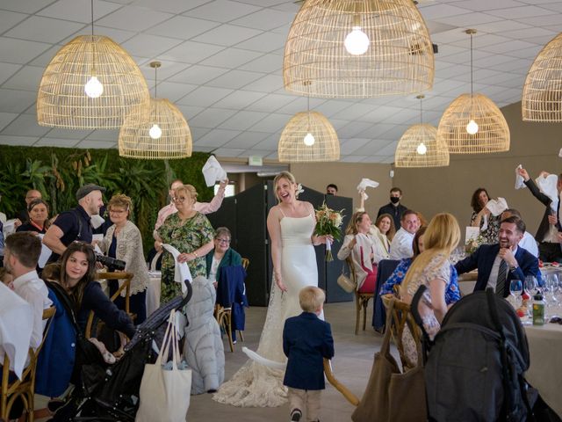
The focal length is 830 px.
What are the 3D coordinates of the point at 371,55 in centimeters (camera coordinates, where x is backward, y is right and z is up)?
(-493, 53, 92)

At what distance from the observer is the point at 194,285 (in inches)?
241

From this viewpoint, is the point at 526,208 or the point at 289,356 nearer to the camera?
the point at 289,356

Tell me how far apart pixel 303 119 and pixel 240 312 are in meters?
4.26

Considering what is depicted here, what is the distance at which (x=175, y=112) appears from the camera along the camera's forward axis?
34.6ft

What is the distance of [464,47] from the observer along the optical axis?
1162 cm

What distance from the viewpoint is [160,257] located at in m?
8.68

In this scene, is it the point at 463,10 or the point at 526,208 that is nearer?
the point at 463,10

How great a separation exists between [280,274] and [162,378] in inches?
78.0

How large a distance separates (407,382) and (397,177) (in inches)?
579

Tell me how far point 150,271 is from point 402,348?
4.27m

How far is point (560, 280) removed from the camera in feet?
17.1

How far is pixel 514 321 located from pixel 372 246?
220 inches

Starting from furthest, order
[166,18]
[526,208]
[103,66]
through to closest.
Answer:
[526,208]
[166,18]
[103,66]

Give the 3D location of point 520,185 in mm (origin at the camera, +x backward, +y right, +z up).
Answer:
(-8758, 2518, 263)

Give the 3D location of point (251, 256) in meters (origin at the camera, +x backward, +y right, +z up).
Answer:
(-11.98, -0.42, -0.65)

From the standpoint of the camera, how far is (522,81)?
48.0ft

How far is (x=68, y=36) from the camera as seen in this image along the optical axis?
9117mm

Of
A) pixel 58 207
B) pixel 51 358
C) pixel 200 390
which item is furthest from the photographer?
pixel 58 207

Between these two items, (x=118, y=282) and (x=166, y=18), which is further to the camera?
(x=166, y=18)

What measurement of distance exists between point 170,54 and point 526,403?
7533mm

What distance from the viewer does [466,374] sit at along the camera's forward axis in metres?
3.82

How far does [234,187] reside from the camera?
18.9m
